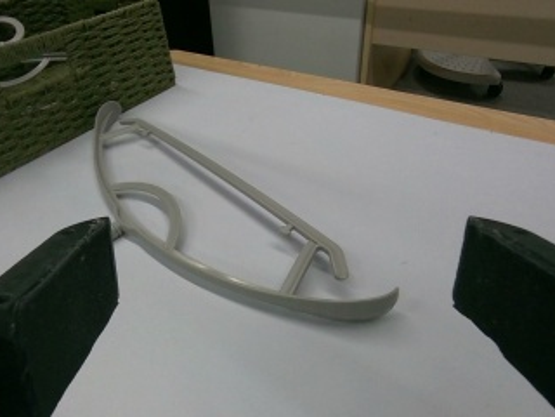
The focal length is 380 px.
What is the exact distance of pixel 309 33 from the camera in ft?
5.024

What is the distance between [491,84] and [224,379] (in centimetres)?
185.8

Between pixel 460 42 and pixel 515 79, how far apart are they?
0.732 meters

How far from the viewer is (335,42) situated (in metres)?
1.501

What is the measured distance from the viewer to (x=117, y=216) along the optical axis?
32.9 centimetres

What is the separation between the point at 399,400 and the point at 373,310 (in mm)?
52

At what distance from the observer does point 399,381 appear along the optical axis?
22.2 centimetres

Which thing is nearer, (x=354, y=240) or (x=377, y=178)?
(x=354, y=240)

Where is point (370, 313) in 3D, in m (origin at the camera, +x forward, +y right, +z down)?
(0.246, 0.059, 0.067)

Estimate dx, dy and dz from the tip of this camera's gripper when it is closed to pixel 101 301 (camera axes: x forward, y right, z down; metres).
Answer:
(-0.030, -0.041, 0.015)

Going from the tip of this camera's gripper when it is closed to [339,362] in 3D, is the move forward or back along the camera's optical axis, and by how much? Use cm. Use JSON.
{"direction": "forward", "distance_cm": 11.8}

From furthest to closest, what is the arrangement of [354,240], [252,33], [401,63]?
[401,63]
[252,33]
[354,240]

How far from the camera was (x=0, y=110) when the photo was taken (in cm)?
37.4

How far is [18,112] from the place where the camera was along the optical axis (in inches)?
15.27

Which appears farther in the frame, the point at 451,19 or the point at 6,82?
the point at 451,19

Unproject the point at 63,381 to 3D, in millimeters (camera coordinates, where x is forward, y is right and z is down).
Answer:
(68, -41, 33)

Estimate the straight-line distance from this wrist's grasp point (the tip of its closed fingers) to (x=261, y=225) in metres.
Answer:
0.211

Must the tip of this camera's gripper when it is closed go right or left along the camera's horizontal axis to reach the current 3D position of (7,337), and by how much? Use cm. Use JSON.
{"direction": "left", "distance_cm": 4.3}

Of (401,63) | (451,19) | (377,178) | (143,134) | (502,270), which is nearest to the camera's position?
(502,270)

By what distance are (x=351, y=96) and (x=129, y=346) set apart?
0.417 metres

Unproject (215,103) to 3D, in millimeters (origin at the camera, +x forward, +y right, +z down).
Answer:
(502, -83, -141)

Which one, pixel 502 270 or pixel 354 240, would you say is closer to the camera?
pixel 502 270

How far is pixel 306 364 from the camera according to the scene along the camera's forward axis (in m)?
0.231

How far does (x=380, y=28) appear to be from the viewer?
141.4 cm

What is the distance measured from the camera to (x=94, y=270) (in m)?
0.080

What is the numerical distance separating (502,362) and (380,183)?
17.5 centimetres

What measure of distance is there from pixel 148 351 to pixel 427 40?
144.1 centimetres
